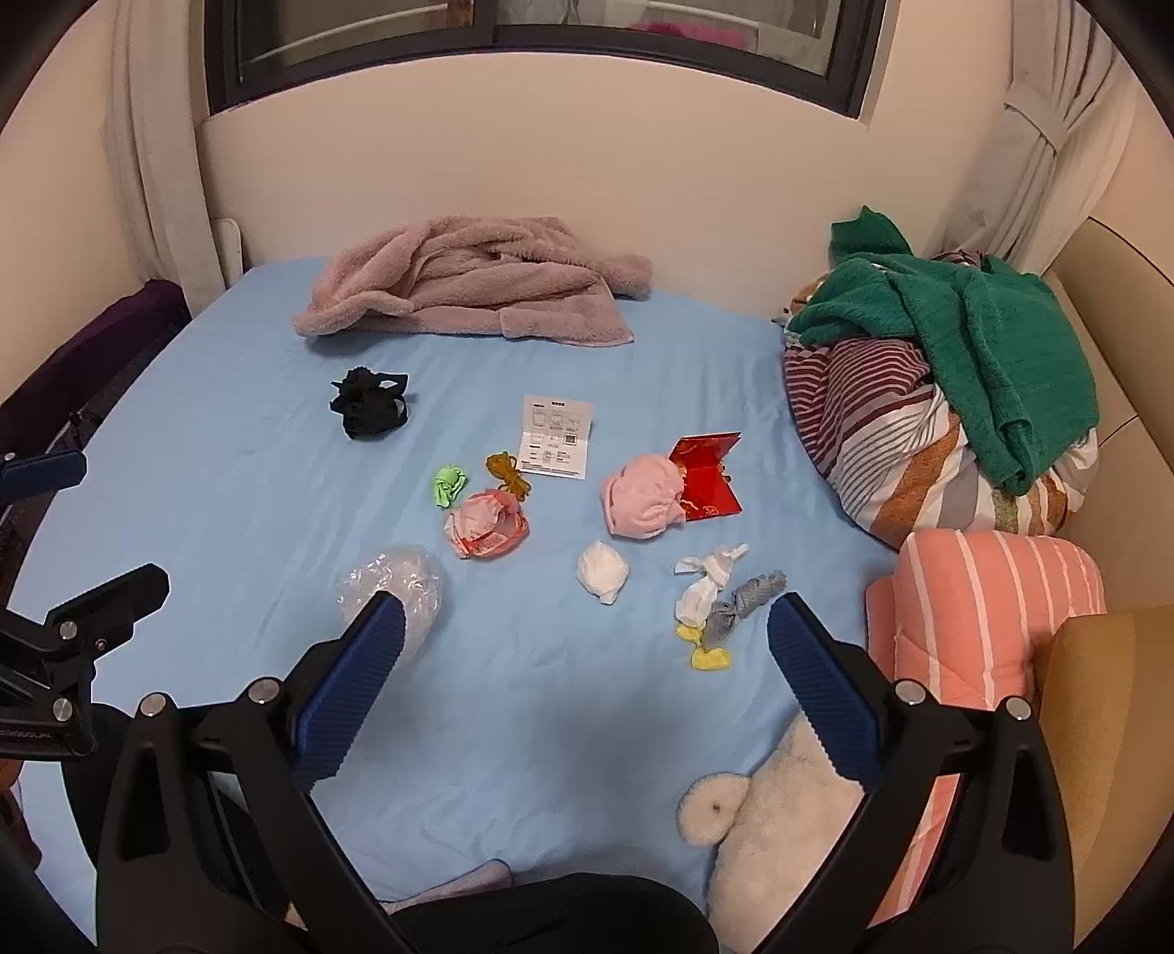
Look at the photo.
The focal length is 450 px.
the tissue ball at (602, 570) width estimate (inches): 2.2
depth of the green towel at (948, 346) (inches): 17.1
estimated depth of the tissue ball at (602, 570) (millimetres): 458
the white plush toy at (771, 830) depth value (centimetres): 26.5
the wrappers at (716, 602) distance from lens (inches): 18.8
